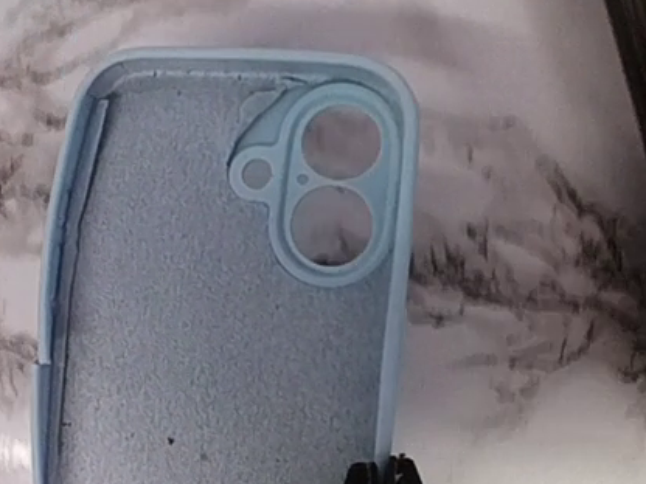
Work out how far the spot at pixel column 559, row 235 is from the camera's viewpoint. About 14 cm from the camera.
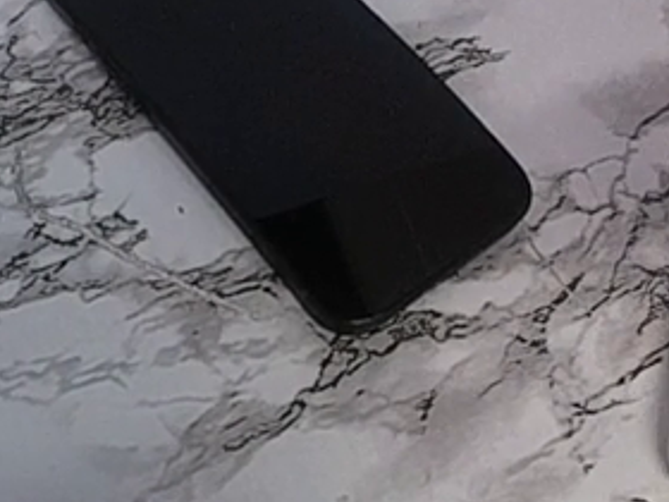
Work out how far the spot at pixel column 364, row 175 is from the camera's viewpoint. About 20 cm from the camera.
